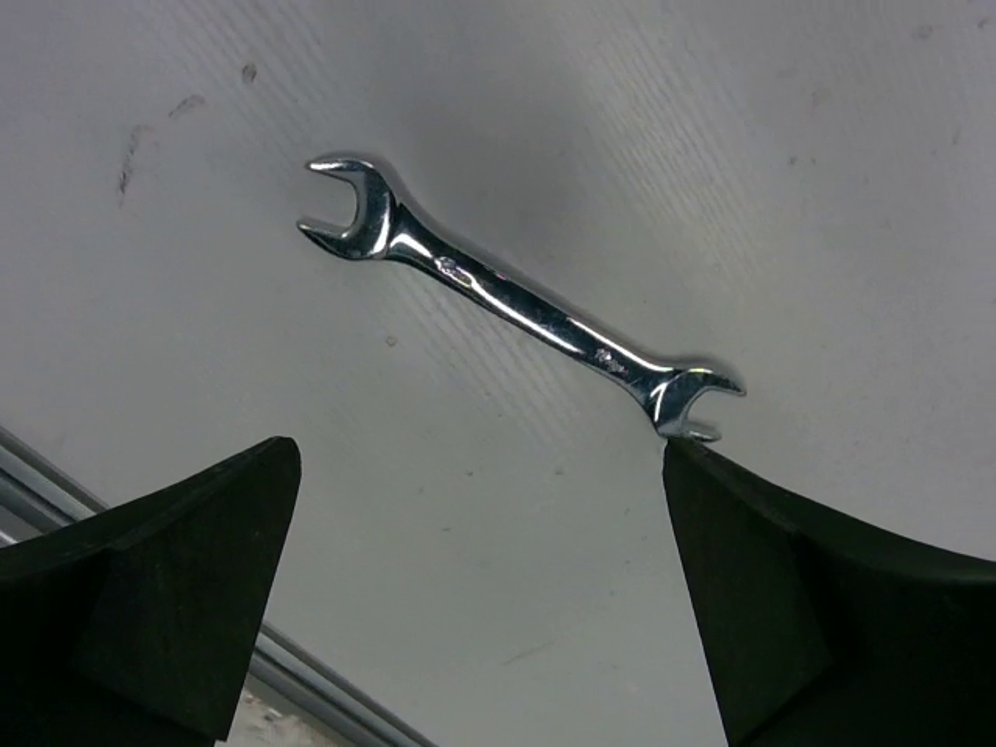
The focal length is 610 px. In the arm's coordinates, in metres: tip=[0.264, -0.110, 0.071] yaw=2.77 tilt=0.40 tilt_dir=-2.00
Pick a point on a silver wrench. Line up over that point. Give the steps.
Silver wrench: at (385, 229)
Going straight down, the gripper lands at: (481, 327)
Error right in the picture ~ -0.030 m
Error up in the picture ~ 0.036 m
Picture right, in the arm's axes = (cos(yaw), sin(yaw)) = (cos(2.77), sin(2.77)) = (-0.932, 0.363)
Picture up, in the arm's axes = (-sin(yaw), cos(yaw)) = (-0.363, -0.932)
Move = error right * picture right + error up * picture up = -0.030 * (-0.932, 0.363) + 0.036 * (-0.363, -0.932) = (0.015, -0.044) m
New position = tip + move = (0.264, -0.110) + (0.015, -0.044) = (0.279, -0.154) m
Distance to move = sqrt(0.015**2 + (-0.044)**2) = 0.046 m
Lined up before moving (within 0.02 m)? 0.046 >= 0.02, so no
